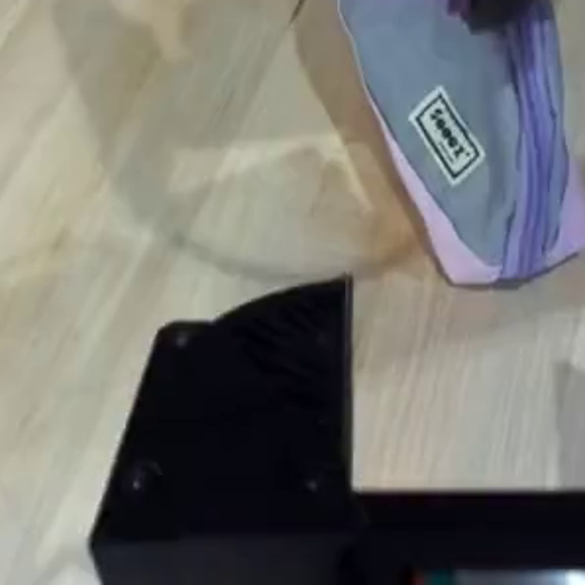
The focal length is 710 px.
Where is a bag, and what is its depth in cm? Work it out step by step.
Position in the image: (464, 87)
Endpoints: (372, 103), (556, 40)
Span in pixels = √((556 − 372)² + (103 − 40)²) = 194 px
Actual span ≈ 8.4 cm
Depth = focal length × actual span ÷ span in pixels = 710 × 8.4 ÷ 194 = 30.7 cm
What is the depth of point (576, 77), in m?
0.38
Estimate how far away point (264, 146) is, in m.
0.35
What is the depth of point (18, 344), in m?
0.31
